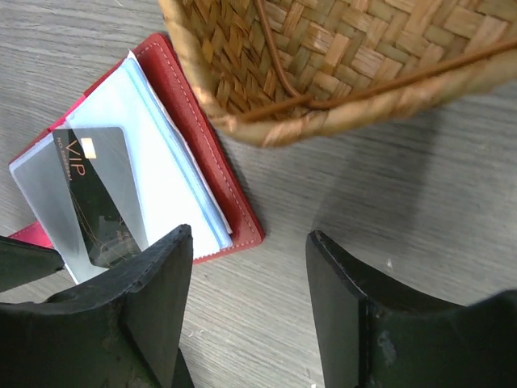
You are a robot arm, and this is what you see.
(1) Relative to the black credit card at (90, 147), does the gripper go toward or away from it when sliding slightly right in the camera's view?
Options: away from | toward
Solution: away from
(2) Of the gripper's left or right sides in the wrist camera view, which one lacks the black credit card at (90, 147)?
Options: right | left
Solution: right
